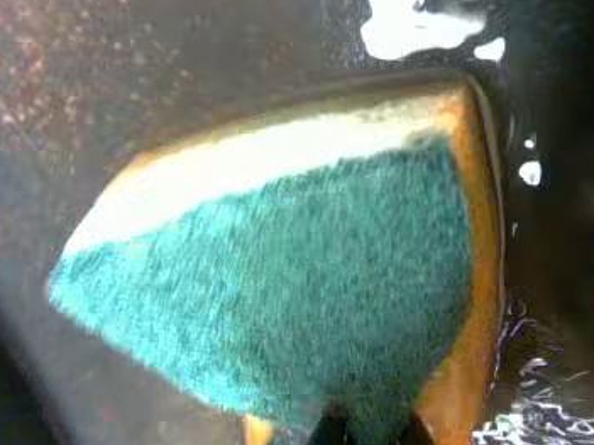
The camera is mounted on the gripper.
Order the spot at pixel <408, 423> and the spot at pixel <73, 95> by distance to the camera: which is closest? the spot at pixel <408, 423>
Find the distance between the spot at pixel <56, 78> and the spot at pixel <408, 423>. (Unit: millimeters) roughly 86 mm
depth from camera for the spot at pixel <56, 78>
(Unit: millimeters) roughly 106 mm
Which sits closer to the camera, the spot at pixel <505, 16> or the spot at pixel <39, 144>, in this frame? the spot at pixel <505, 16>
